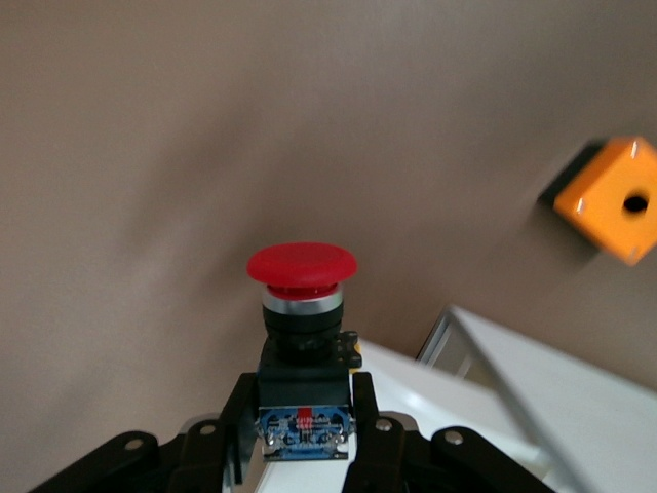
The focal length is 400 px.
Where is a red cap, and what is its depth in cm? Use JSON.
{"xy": [300, 271], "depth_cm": 13.0}
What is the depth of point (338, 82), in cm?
36.2
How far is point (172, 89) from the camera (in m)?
0.367
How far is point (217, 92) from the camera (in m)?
0.367
